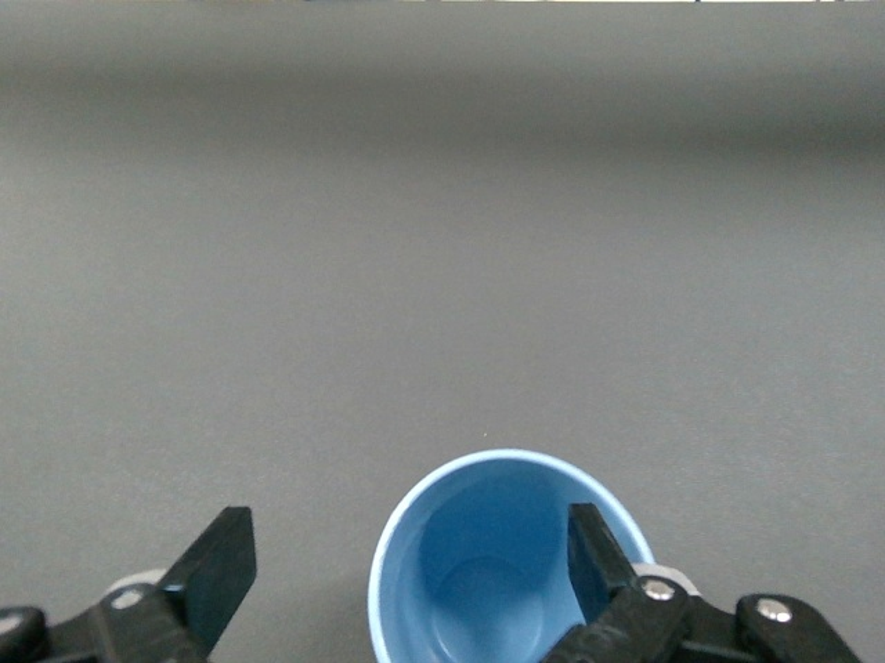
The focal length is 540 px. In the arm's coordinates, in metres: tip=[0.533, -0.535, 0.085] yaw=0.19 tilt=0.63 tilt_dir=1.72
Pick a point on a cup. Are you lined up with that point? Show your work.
Cup: pixel (468, 579)
Where the gripper would land if lowered straight down: (414, 546)
Offset right in the picture: about 0.020 m
Offset up in the picture: about -0.003 m
Picture right, in the arm's axes = (cos(yaw), sin(yaw)) = (cos(0.19), sin(0.19)) = (0.982, 0.189)
Picture up, in the arm's axes = (-sin(yaw), cos(yaw)) = (-0.189, 0.982)
Move = offset right * picture right + offset up * picture up = 0.020 * (0.982, 0.189) + (-0.003) * (-0.189, 0.982) = (0.020, 0.001) m
Target = tip + move = (0.533, -0.535) + (0.020, 0.001) = (0.553, -0.534) m
Length of the move = sqrt(0.020^2 + 0.001^2) = 0.02002 m
Lined up (within 0.02 m)? 0.02002 >= 0.02, so no
